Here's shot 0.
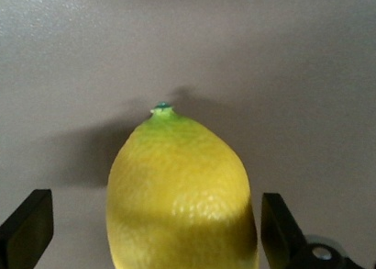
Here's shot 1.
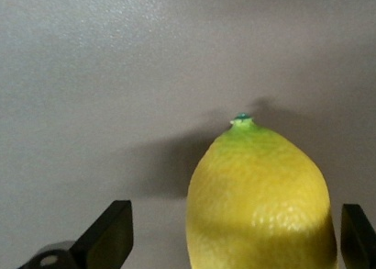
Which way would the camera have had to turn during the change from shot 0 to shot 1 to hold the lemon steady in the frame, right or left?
Right
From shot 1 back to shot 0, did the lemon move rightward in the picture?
No
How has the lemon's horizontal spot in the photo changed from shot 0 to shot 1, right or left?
Right
